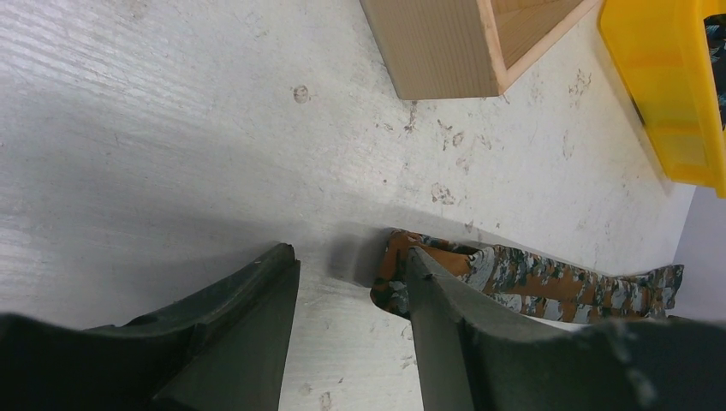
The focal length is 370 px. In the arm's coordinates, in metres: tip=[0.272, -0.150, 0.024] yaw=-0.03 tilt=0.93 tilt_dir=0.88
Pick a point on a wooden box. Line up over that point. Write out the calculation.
Wooden box: pixel (460, 46)
Spot straight below the gripper: (323, 242)
Error right in the image ≈ 0.031 m
Error up in the image ≈ 0.078 m
Image right, in the arm's axes = (cos(yaw), sin(yaw)) = (cos(-0.03), sin(-0.03)) = (1.000, -0.030)
Image up, in the arm's axes = (-sin(yaw), cos(yaw)) = (0.030, 1.000)
Move = error right × image right + error up × image up = 0.031 × (1.000, -0.030) + 0.078 × (0.030, 1.000) = (0.033, 0.077) m
Goal = tip + move = (0.272, -0.150) + (0.033, 0.077) = (0.305, -0.073) m
Length of the move = √(0.033² + 0.077²) = 0.084 m
Lined up already (within 0.02 m)? 0.084 ≥ 0.02, so no
